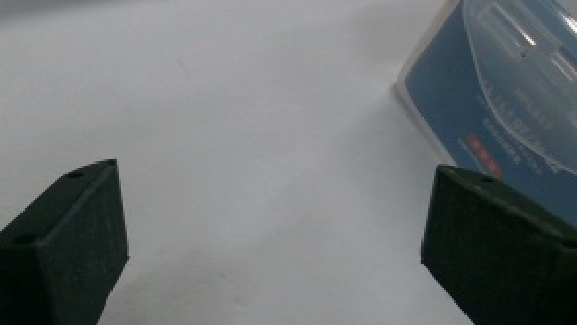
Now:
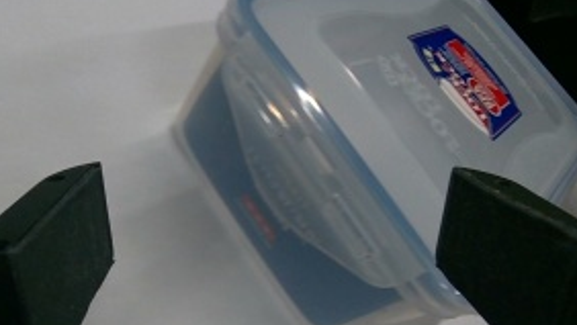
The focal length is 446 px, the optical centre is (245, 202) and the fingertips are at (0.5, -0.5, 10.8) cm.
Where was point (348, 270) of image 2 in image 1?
out of view
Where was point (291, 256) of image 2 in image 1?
[523, 188]
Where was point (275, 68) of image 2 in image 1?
out of view
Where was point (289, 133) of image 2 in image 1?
[535, 50]
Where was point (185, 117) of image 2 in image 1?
[408, 71]
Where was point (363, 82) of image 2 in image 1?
out of view
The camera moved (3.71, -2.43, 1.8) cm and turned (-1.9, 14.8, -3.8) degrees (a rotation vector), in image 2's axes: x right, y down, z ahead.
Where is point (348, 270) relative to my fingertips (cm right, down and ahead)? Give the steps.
Same point in image 1: out of view, so can't triangulate
Estimated depth: about 14.0 cm
Right of the camera = (x - centre x) * depth / focal length = (348 - 245) * 14.0 / 446 = 3.2 cm
Down from the camera = (y - centre y) * depth / focal length = (270 - 202) * 14.0 / 446 = 2.1 cm
Offset = (right, down, depth) - fingertips = (3.2, 2.1, 14.0) - (0.5, -0.5, 10.8) = (2.7, 2.6, 3.2) cm
Would the fingertips close on that exact spot? no
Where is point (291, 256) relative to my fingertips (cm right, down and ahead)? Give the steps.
Same point in image 1: (523, 188)
Lens distortion: small
With the camera's turn undone = (523, 188) rotated by (1.9, -14.8, 3.8) degrees = (383, 188)
Parallax in x = 383 - 291 = 92 px
Pixels from centre = 383 - 245 = 138 px
Depth = (focal length * move right - pixels from centre * move ahead) / parallax = (446 * 3.71 - 138 * 1.8) / 92 = (1654.66 - 248.4) / 92 = 1406.26 / 92 = 15.3 cm
Right of the camera = (x - centre x) * depth / focal length = (291 - 245) * 15.3 / 446 = 1.6 cm
Down from the camera = (y - centre y) * depth / focal length = (256 - 202) * 15.3 / 446 = 1.9 cm
Offset = (right, down, depth) - fingertips = (1.6, 1.9, 15.3) - (0.5, -0.5, 10.8) = (1.1, 2.4, 4.5) cm
Would the fingertips close on that exact spot? no
